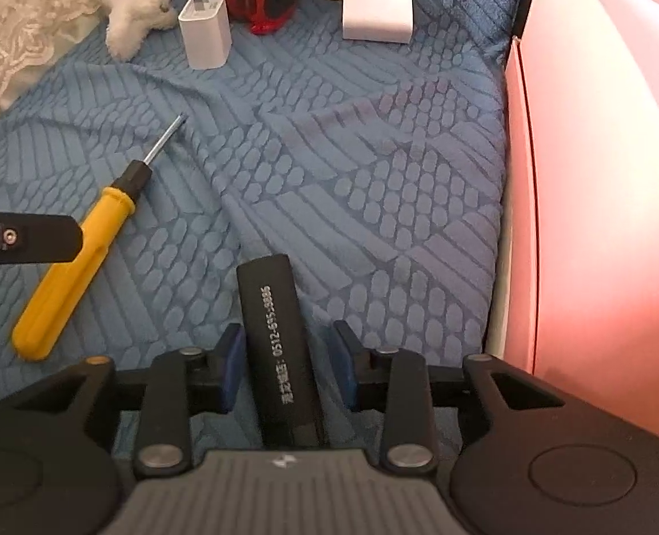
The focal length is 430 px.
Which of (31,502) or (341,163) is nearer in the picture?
(31,502)

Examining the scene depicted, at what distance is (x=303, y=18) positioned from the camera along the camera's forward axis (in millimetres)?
306

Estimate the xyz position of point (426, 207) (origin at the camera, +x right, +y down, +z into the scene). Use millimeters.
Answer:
(50, -30, 211)

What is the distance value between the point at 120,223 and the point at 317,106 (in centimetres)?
14.0

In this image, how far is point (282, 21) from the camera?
0.297m

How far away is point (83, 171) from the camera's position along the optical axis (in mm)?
223

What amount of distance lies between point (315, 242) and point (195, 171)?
83 millimetres

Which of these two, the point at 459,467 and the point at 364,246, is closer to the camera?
the point at 459,467

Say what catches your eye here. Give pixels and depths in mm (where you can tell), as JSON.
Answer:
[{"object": "screwdriver", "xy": [74, 268]}, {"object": "bed cover", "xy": [337, 154], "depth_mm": 230}, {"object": "plush", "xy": [137, 17], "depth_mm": 270}, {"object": "printed cylinder", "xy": [280, 337]}]

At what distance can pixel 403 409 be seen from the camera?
0.074 m

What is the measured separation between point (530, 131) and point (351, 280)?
0.145m

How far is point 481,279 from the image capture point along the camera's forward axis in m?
0.191

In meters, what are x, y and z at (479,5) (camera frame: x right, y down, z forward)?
(0.126, -0.204, 0.276)

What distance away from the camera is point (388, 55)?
0.932 feet

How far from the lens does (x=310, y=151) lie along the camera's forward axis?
0.231 metres

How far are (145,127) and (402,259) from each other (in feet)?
0.581

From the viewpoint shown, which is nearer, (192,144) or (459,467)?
(459,467)

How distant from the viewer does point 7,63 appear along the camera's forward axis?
0.771 feet
